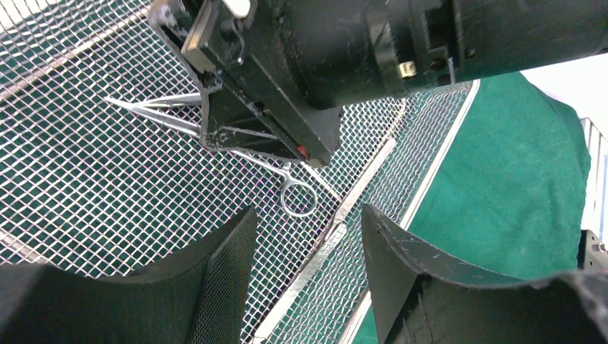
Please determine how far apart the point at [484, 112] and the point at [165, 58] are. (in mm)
369mm

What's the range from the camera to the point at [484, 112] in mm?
392mm

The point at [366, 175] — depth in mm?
277mm

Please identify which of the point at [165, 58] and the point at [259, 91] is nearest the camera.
The point at [259, 91]

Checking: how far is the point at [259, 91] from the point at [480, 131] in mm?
354mm

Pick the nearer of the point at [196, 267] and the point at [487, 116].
The point at [196, 267]

